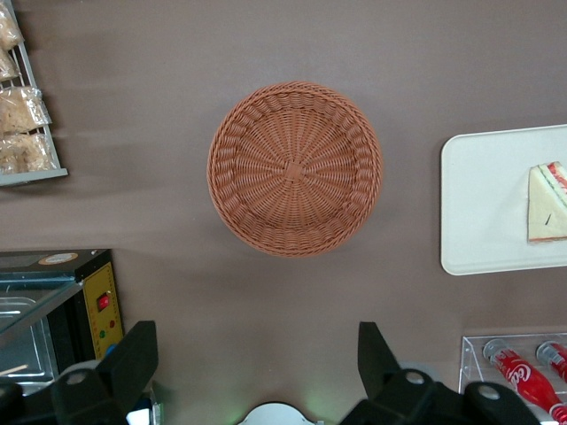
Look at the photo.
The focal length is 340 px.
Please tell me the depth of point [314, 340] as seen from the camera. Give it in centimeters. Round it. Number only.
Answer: 71
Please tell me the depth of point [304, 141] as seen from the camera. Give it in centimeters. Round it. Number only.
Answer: 60
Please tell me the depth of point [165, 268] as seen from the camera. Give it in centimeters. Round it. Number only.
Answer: 68
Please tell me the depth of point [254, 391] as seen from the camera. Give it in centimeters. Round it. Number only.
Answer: 74
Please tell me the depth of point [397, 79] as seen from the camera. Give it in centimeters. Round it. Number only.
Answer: 59
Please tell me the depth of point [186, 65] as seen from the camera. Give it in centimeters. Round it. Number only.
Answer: 59
